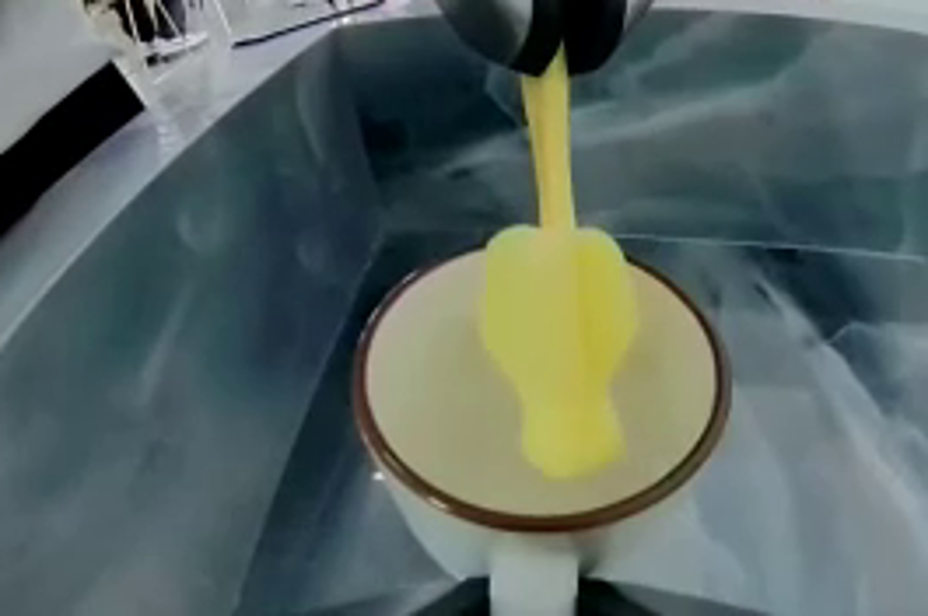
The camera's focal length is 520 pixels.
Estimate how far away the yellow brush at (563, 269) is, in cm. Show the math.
True span ≈ 3.3 cm
Opposite edges: (488, 269), (628, 269)
Span in the image = 628 − 488 = 140 px
Depth = focal length × true span ÷ span in the image = 520 × 3.3 ÷ 140 = 12.3 cm
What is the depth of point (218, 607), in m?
0.145
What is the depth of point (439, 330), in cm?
12.4
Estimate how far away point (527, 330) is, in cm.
11.7
